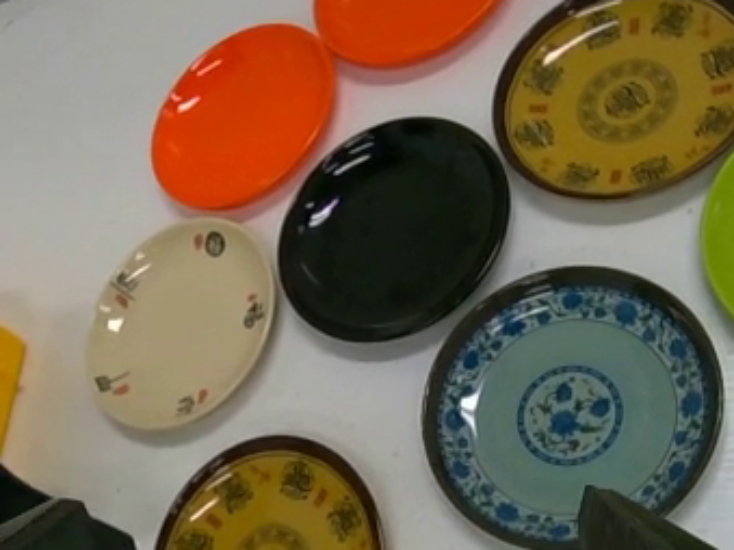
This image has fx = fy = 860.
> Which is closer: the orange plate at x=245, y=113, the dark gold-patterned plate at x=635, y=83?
From the camera's viewpoint, the closer of the orange plate at x=245, y=113 and the dark gold-patterned plate at x=635, y=83 is the dark gold-patterned plate.
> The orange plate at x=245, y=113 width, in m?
To fit around the orange plate at x=245, y=113, the fingers should spread 0.150 m.
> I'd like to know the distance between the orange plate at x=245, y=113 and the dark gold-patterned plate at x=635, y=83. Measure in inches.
The actual distance between the orange plate at x=245, y=113 and the dark gold-patterned plate at x=635, y=83 is close to 10.7 in.
